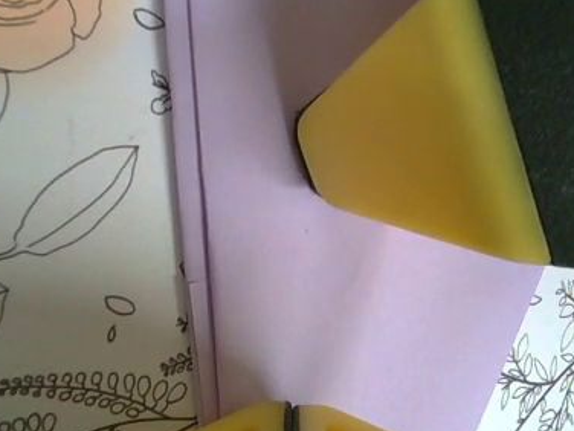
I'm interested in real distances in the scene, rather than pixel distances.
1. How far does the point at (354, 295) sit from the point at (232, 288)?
~1.0 inches.
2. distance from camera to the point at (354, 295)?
~4.2 inches.
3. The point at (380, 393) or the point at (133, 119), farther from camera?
The point at (380, 393).
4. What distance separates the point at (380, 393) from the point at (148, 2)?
~3.1 inches.
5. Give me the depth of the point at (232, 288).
~3.6 inches.
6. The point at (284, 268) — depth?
~3.8 inches.
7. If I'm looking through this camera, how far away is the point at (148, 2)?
~3.3 inches.
